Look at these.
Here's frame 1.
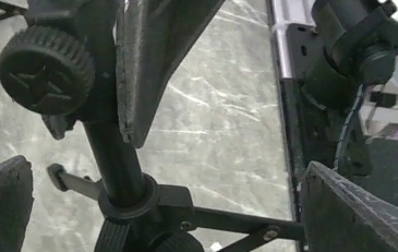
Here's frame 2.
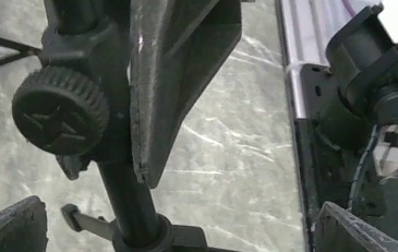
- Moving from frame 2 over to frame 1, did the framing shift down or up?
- down
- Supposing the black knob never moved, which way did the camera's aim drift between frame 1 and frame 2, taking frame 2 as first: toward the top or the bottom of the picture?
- the bottom
